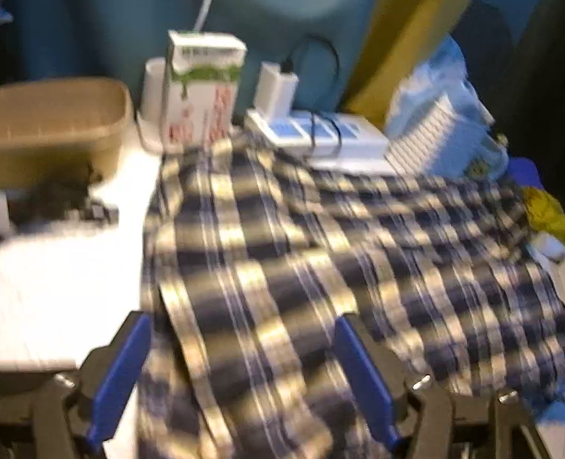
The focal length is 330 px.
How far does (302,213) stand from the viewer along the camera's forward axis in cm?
27.4

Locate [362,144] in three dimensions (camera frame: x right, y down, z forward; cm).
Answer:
(10.2, -10.6, 39.0)

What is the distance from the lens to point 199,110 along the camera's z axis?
0.28 m

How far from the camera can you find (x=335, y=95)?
0.38m

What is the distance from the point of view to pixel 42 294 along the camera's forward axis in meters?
0.17

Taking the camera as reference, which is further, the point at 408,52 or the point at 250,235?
the point at 408,52

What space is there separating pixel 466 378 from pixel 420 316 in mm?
66

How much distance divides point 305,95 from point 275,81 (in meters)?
0.06

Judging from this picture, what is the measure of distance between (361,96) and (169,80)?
0.877 feet

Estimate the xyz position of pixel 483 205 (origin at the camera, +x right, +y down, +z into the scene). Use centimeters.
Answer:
(25.9, -3.2, 35.8)

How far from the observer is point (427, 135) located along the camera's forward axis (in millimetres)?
359

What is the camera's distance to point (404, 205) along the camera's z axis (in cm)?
32.8

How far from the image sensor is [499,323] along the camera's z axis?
0.765 ft

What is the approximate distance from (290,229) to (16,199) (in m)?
0.21

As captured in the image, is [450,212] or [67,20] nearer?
[67,20]

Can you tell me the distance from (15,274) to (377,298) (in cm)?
25.4

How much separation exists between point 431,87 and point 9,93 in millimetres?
461

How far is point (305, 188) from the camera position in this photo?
11.76 inches

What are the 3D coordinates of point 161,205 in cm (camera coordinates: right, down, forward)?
(-9.4, -1.9, 24.0)

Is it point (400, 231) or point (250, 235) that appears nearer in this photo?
point (250, 235)

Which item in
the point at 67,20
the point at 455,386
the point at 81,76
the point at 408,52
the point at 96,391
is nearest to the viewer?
the point at 96,391

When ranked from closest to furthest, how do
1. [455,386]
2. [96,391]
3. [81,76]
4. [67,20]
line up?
[96,391], [455,386], [67,20], [81,76]

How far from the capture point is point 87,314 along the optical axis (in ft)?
0.56
